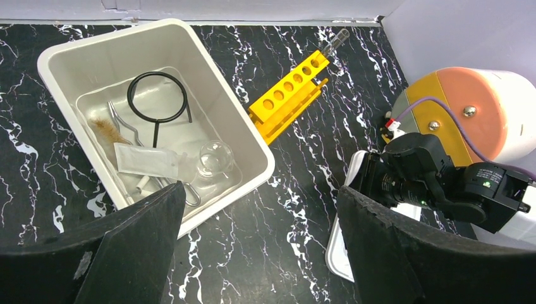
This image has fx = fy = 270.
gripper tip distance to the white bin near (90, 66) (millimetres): 377
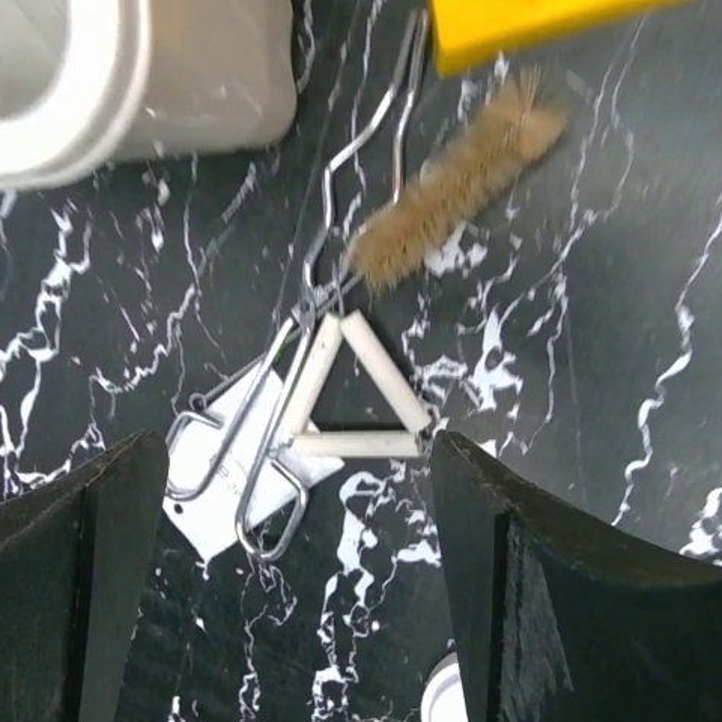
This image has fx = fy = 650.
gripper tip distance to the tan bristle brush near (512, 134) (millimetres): 138
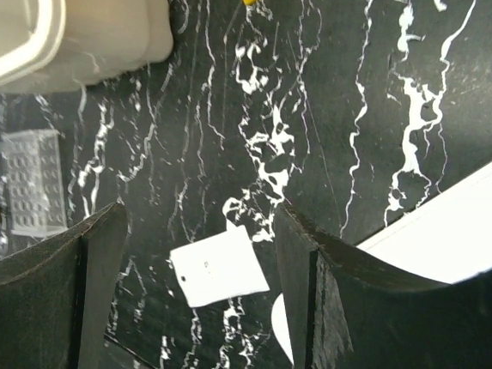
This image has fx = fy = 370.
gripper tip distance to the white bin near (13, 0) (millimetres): 393
